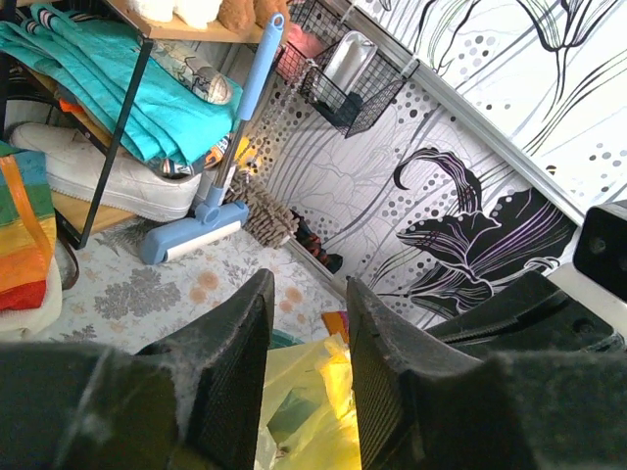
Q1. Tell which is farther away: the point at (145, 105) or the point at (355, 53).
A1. The point at (355, 53) is deeper.

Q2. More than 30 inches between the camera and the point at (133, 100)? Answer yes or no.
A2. no

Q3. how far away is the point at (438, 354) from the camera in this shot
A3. The point at (438, 354) sits about 3.0 inches away.

